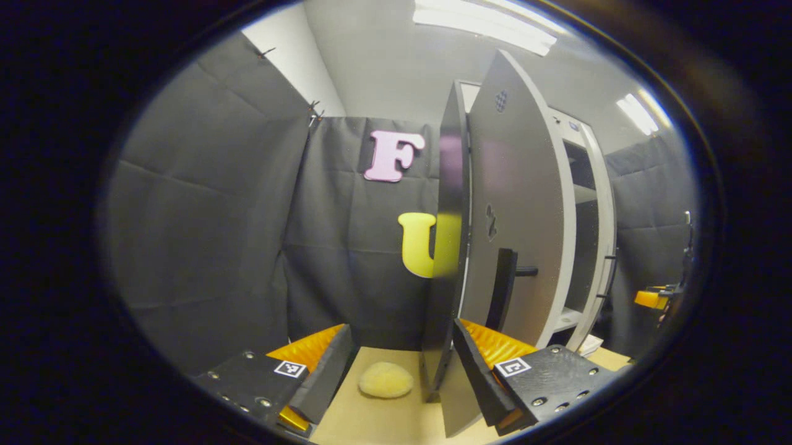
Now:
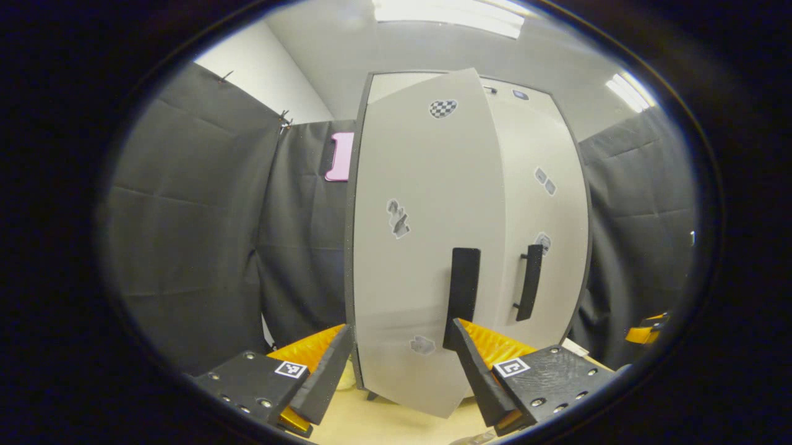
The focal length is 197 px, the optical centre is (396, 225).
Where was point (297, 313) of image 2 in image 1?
[328, 321]
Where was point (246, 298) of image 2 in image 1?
[271, 304]
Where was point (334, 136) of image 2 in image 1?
[373, 133]
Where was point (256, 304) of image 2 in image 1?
[283, 311]
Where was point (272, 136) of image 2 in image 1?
[302, 125]
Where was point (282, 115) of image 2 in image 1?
[312, 105]
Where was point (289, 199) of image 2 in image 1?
[324, 195]
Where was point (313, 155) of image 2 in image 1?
[350, 151]
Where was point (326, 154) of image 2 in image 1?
[365, 151]
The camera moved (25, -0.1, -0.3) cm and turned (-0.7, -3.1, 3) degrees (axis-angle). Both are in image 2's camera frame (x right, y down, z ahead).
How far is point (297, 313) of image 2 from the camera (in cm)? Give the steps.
Match in image 1: (328, 321)
Lens distortion: too large to triangulate
Depth ≈ 81.7 cm
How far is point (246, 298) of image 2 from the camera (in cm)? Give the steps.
Match in image 1: (271, 304)
Lens distortion: too large to triangulate
Depth ≈ 68.4 cm
